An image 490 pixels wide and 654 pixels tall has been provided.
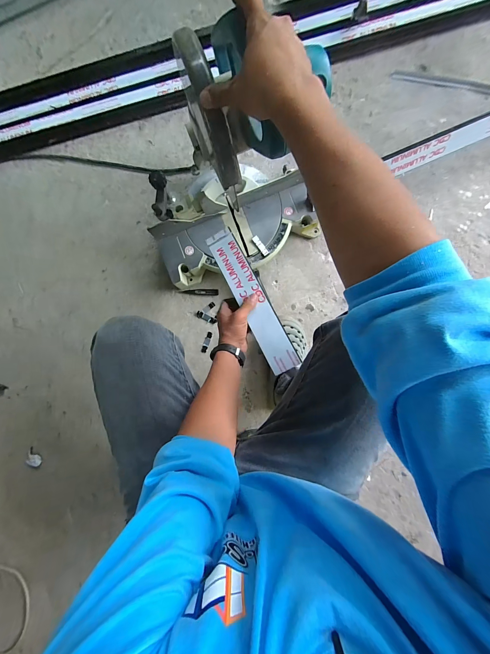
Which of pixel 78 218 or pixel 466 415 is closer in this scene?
pixel 466 415

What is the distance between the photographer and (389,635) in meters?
0.16

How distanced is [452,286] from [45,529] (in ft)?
4.00

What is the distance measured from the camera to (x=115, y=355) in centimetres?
42.0

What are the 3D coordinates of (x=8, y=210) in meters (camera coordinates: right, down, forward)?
(-0.776, -0.382, 0.858)

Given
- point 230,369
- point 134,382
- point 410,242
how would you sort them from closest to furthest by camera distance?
point 410,242
point 134,382
point 230,369

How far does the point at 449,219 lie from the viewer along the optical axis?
779mm

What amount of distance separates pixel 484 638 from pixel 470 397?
12.5 cm

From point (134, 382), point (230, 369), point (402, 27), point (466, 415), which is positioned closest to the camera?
point (466, 415)

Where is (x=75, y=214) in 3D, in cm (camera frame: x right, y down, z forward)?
(-54.8, -36.5, 84.7)

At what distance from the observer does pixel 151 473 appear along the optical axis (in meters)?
0.32

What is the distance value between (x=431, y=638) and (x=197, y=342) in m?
0.73

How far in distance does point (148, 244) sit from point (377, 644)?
2.953 feet

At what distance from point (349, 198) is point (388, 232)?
0.04 m

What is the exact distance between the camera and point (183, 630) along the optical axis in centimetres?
16.4

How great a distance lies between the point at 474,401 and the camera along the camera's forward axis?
0.514 ft

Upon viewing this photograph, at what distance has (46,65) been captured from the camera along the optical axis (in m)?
0.88

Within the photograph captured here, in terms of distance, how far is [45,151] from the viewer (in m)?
0.86

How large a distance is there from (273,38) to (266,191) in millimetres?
454

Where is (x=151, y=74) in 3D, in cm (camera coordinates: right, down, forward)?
(-28.5, -76.9, 79.8)

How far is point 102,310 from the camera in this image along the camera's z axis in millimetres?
822

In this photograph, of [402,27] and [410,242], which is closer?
[410,242]

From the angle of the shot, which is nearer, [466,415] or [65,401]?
[466,415]
